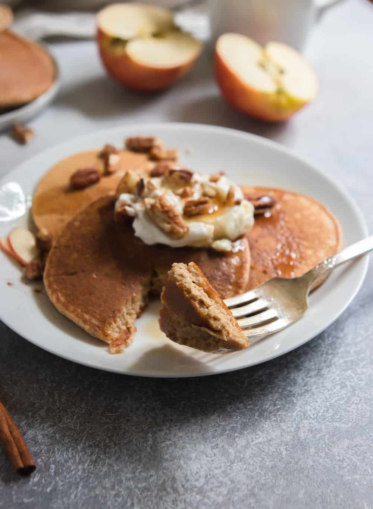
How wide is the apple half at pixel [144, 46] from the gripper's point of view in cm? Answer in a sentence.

The breadth of the apple half at pixel [144, 46] is about 7.3 centimetres.

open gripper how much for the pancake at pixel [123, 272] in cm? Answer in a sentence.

From the image, the width of the pancake at pixel [123, 272] is estimated at 10.2 centimetres.

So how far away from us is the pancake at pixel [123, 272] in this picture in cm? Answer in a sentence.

The z-distance from the camera to the pancake at pixel [123, 272] is 40.7 centimetres.

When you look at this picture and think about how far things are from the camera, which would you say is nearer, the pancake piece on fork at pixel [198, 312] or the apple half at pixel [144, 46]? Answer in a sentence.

Comparing how far the pancake piece on fork at pixel [198, 312] and the apple half at pixel [144, 46] are from the camera, the nearer is the pancake piece on fork.

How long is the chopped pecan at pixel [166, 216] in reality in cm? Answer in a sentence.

The physical length of the chopped pecan at pixel [166, 216] comes to roughly 2.6 centimetres.

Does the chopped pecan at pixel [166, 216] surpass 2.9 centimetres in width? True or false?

false

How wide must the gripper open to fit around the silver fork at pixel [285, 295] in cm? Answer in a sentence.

The width across the silver fork at pixel [285, 295] works out to 2.3 centimetres.

